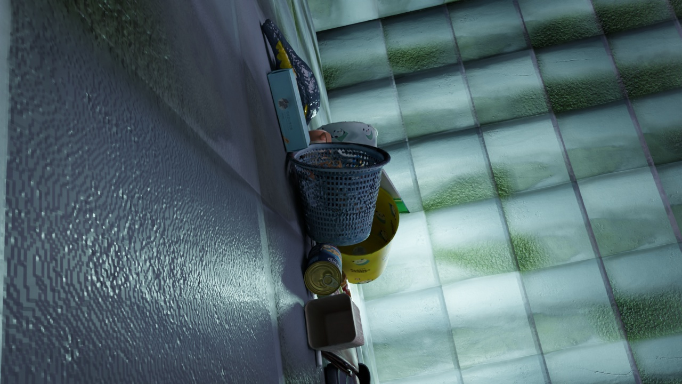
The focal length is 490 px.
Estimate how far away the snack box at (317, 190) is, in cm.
124.7
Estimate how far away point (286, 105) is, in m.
1.040
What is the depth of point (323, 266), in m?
0.985
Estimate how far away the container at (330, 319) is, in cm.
93.3
